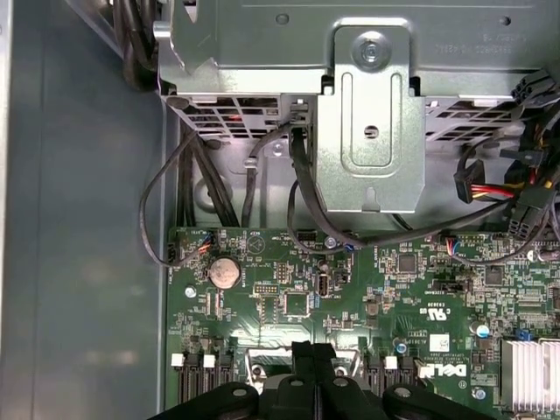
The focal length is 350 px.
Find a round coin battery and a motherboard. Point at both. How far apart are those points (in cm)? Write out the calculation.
Round coin battery: at (224, 271), depth ≈ 22.9 cm
Motherboard: at (350, 297), depth ≈ 23.3 cm
Gap across the image ≈ 8.6 cm
Depth gap = 23.3 - 22.9 = 0.4 cm
Total distance = √(gap across the image² + depth gap²) = √(8.6² + 0.4²) = 8.6 cm
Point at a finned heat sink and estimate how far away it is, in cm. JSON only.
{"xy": [529, 377], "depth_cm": 22.0}
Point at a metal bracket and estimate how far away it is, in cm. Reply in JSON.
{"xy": [371, 131], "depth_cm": 15.4}
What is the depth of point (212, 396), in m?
0.098
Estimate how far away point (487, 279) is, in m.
0.230
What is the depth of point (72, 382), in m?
0.136
